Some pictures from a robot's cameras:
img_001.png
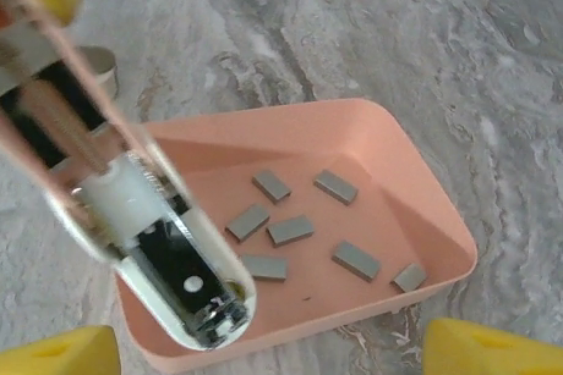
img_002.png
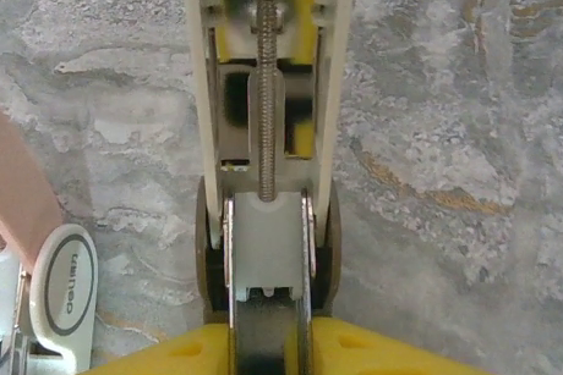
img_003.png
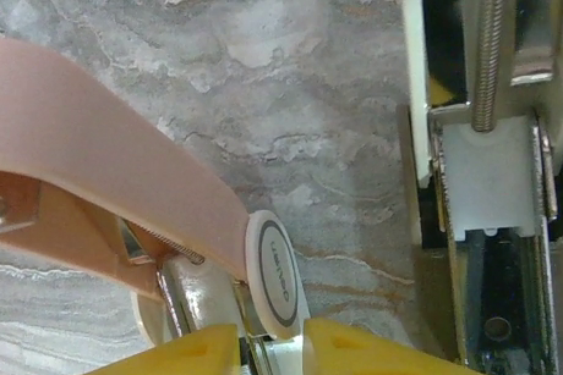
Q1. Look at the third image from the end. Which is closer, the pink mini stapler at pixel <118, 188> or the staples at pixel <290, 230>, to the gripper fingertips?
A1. pink mini stapler

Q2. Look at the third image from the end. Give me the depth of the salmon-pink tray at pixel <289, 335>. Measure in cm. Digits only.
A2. 22.2

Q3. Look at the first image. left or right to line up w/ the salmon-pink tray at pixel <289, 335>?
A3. right

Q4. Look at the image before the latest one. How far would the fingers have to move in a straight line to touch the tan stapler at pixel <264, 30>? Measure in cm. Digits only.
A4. 6.0

